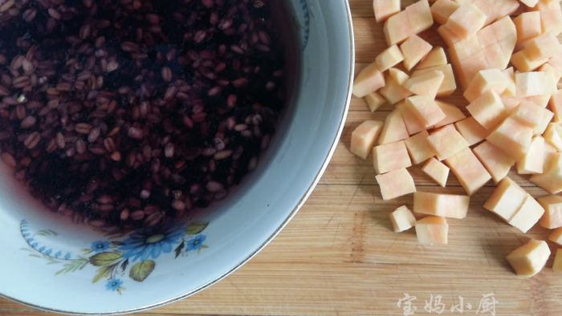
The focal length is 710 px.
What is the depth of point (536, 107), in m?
0.325
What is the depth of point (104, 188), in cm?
31.0
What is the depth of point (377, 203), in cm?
33.4
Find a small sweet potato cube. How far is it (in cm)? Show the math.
Pixel: (441, 204)
Endpoints: (413, 201), (467, 207)
Size in pixels = sqrt((467 - 413)**2 + (207 - 201)**2) = 54 px
Real size ~ 2.5 cm
Distance = focal length * real size / size in pixels = 710 * 2.5 / 54 = 32.9 cm
